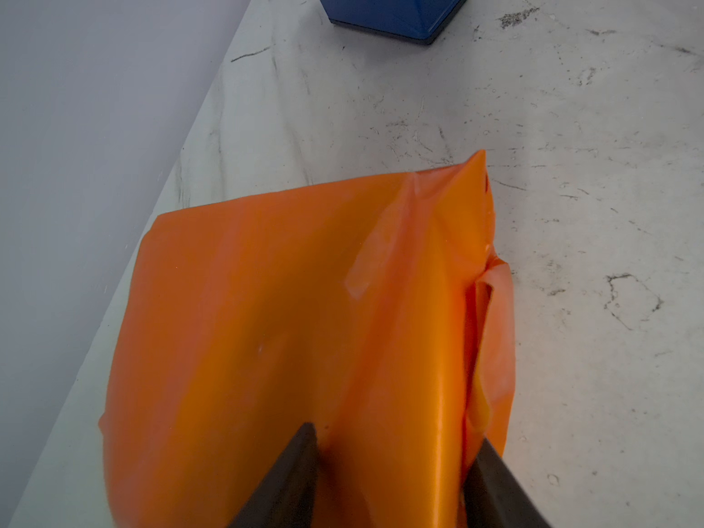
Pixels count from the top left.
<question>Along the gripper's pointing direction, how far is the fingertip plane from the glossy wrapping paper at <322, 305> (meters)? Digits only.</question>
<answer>0.032</answer>
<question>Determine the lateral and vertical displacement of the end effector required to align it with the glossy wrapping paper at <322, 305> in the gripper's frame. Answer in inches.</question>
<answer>left by 1.0 / up by 1.1</answer>
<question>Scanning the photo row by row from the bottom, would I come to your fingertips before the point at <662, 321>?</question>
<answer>yes</answer>
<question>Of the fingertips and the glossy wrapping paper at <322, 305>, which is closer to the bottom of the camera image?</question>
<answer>the fingertips</answer>
